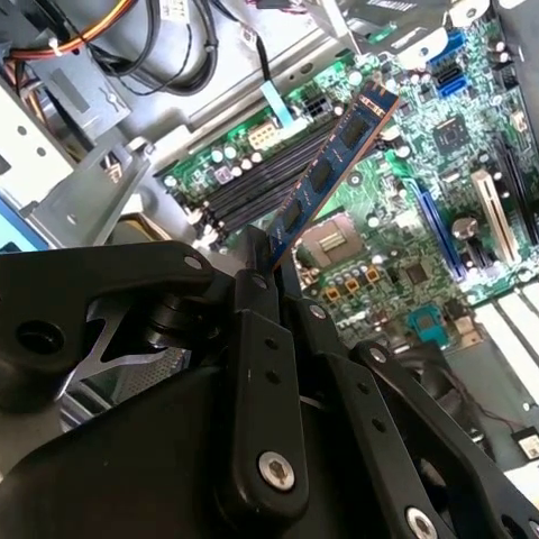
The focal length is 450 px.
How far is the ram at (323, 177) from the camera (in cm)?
12.9
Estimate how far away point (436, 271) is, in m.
0.373
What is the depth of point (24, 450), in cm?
6.4
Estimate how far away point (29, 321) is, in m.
0.073
